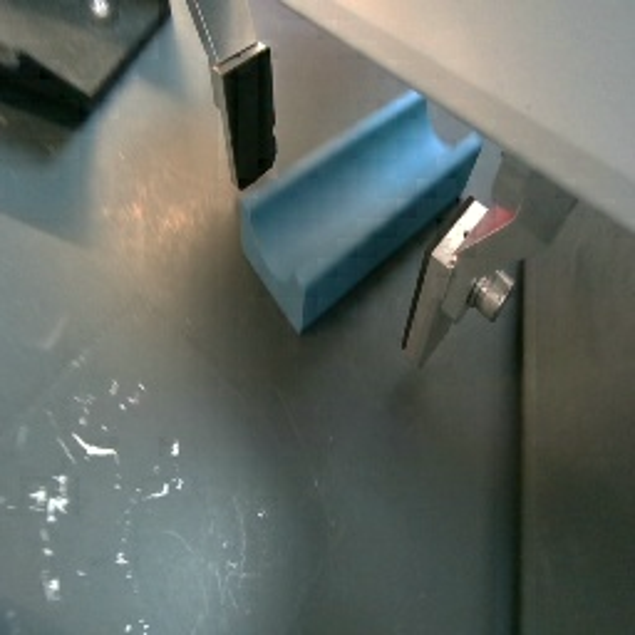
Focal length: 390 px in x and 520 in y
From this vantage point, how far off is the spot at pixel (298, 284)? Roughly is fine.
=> 0.13 m
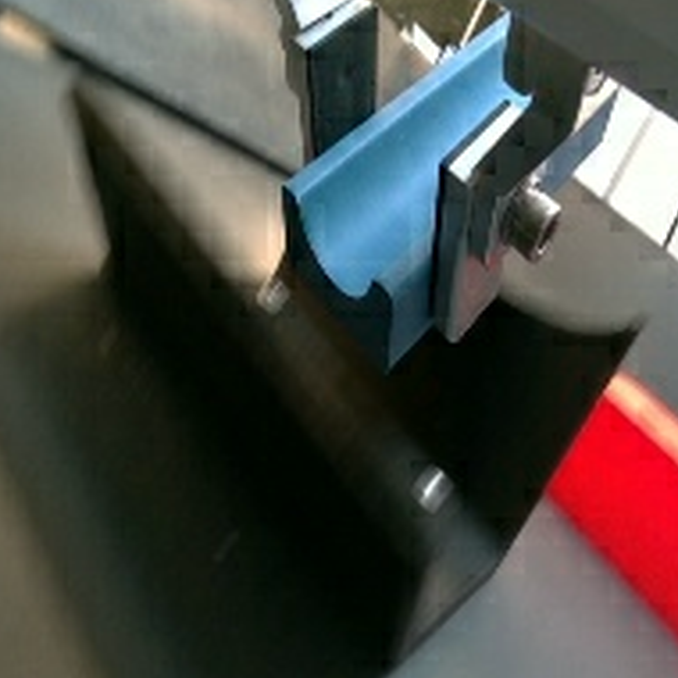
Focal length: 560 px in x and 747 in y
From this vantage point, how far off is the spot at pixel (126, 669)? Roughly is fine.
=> 0.08 m
